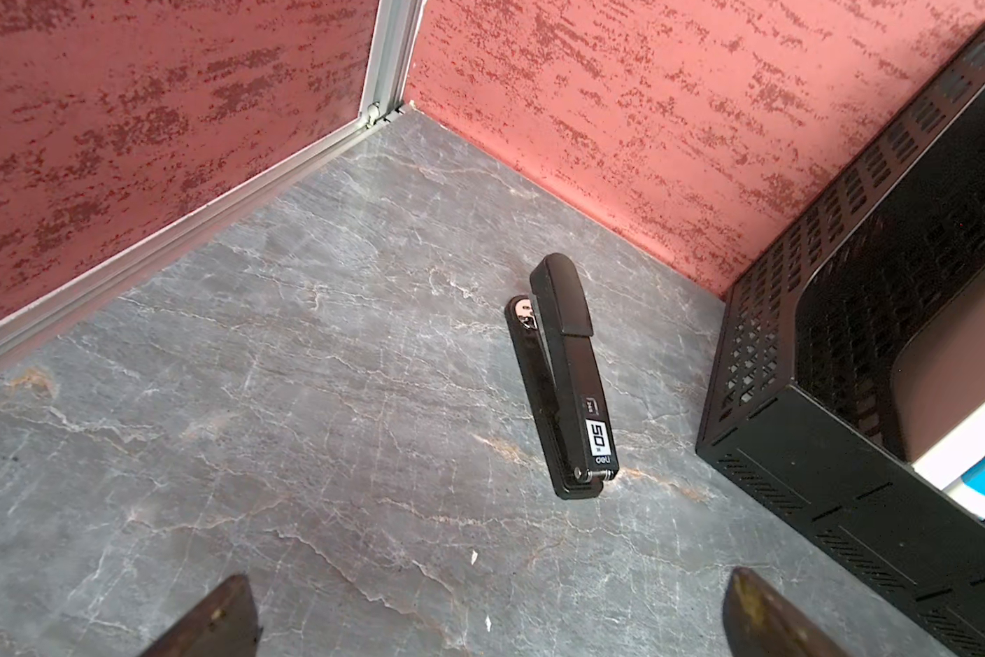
- Let me know the length of the black stapler. No need to be exact.
- 145 mm
